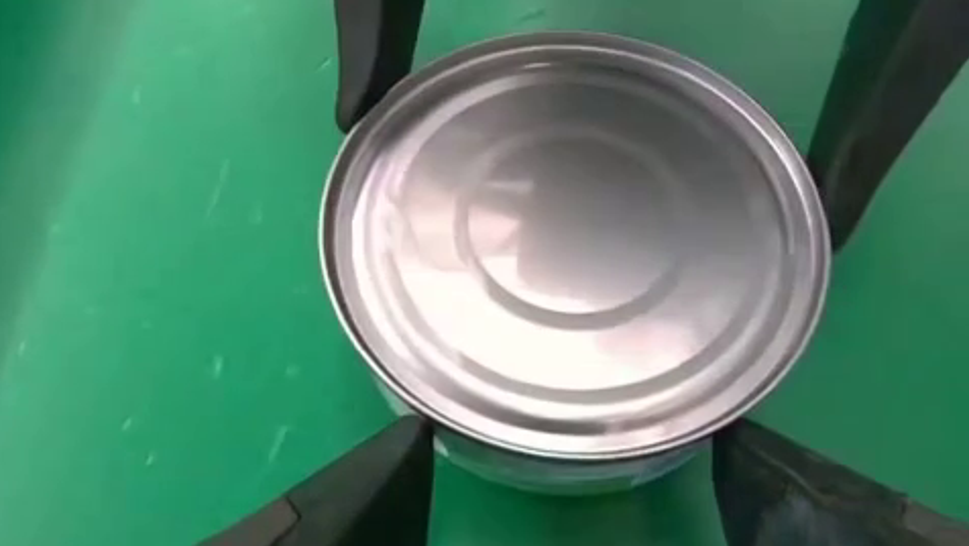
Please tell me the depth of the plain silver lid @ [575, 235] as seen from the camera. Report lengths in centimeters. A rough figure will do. about 11 cm
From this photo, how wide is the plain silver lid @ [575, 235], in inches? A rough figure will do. about 3 in
